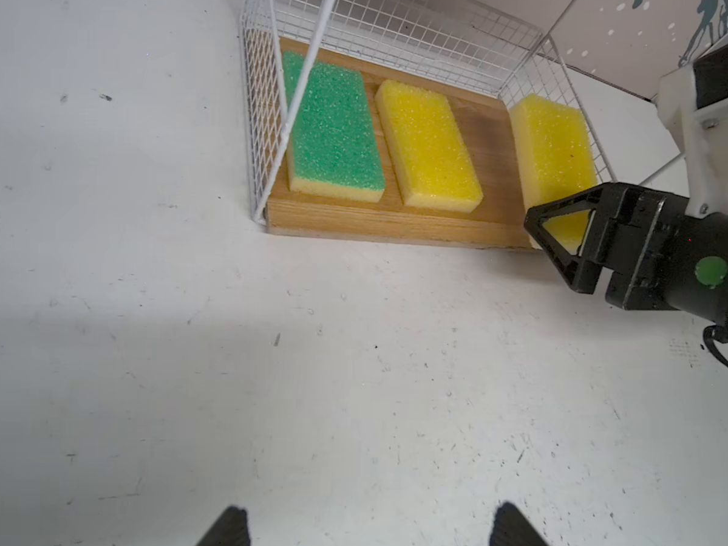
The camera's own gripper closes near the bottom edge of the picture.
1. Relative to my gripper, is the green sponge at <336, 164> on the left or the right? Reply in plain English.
From what I can see, left.
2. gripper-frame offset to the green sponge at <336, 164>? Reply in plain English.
The hand-frame displacement from the fingertips to the green sponge at <336, 164> is 0.019 m to the left, 0.031 m up and 0.234 m forward.
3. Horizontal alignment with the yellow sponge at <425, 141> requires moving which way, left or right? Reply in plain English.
Right.
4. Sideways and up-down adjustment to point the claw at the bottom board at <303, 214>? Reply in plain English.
Shift 0.041 m to the left and 0.003 m up.
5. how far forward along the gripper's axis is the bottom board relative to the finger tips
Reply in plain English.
Around 0.214 m to go.
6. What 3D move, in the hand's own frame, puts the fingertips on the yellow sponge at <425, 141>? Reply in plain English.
In the end effector's own frame, reaching the yellow sponge at <425, 141> takes a move of 0.052 m to the right, 0.037 m up and 0.295 m forward.
